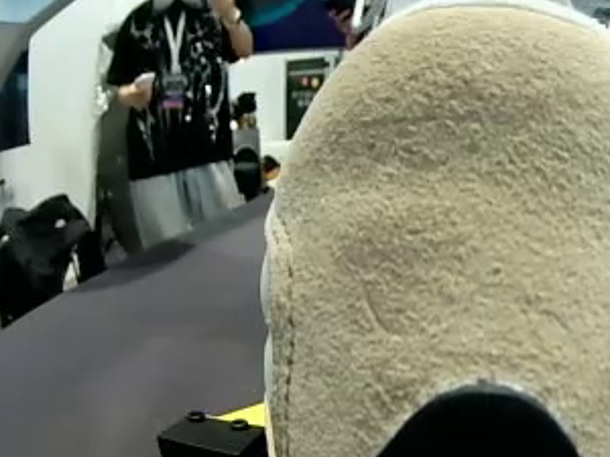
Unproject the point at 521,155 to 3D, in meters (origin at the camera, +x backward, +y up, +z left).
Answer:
(-0.054, 0.011, -0.030)

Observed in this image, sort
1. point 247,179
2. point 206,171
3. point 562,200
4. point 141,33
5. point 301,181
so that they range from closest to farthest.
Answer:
point 562,200, point 301,181, point 141,33, point 206,171, point 247,179

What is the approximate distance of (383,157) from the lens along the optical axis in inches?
2.47

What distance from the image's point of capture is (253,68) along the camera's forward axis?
429.5 centimetres

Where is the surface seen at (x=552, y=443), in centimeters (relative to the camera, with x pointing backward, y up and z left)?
(-4.5, -3.0, -3.0)

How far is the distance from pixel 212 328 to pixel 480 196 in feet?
0.713

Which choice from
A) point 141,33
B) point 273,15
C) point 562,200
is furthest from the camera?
point 273,15

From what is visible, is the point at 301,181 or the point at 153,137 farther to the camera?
the point at 153,137

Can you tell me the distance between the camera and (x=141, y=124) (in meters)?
1.368

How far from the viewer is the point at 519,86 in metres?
0.055

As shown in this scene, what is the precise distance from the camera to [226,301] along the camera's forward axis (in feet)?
0.928

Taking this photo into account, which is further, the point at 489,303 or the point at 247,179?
the point at 247,179

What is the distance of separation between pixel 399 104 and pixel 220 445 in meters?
0.072

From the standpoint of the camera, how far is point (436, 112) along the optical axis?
0.059m

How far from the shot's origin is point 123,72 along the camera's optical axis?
1332 millimetres

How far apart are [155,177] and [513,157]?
1487 millimetres

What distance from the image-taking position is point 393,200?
2.39 inches

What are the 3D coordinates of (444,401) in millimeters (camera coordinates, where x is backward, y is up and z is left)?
(-51, -23, -17)

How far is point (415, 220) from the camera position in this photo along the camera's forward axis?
0.192ft

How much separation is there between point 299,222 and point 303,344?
0.019 meters

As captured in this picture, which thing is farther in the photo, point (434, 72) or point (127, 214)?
point (127, 214)

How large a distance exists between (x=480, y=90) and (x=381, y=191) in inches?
0.83

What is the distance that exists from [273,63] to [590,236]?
5039mm
